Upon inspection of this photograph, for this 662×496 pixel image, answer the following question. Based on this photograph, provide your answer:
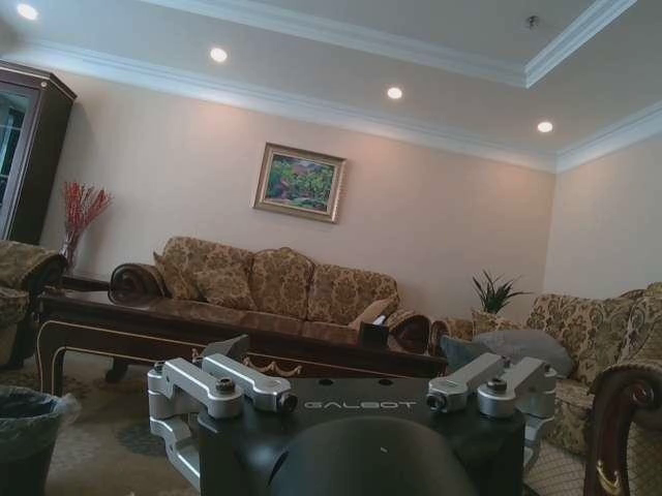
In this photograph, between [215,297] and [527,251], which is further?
[527,251]

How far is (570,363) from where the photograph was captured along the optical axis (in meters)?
2.26

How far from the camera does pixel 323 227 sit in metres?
3.95

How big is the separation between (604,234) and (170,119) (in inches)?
160.66

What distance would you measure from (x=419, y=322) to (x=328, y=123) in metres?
2.20

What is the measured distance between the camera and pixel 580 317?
2.42m

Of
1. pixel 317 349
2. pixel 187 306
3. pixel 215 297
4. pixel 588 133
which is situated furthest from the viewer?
pixel 588 133

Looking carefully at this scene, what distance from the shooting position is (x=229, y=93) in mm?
3953

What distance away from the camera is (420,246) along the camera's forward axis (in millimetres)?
4035

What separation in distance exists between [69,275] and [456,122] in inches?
142.15

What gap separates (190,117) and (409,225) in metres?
2.38

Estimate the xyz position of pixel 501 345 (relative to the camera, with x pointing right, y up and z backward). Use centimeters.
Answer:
(98.3, -53.2, -225.8)

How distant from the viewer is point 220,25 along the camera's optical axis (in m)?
3.06

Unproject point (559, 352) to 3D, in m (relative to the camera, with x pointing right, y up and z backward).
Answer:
(1.315, -0.576, -2.263)

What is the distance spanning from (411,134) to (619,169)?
1850mm

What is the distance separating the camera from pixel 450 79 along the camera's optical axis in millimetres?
3236

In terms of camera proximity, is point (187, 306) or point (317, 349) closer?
point (317, 349)

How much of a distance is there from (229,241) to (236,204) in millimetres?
364

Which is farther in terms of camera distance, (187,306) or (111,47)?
(111,47)

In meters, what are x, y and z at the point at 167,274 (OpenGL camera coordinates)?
(-1.176, -0.174, -2.995)

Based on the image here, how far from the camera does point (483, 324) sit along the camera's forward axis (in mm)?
2637

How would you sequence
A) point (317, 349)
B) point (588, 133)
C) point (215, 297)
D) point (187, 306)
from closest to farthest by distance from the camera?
point (317, 349) → point (187, 306) → point (215, 297) → point (588, 133)

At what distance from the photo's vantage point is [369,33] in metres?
3.04
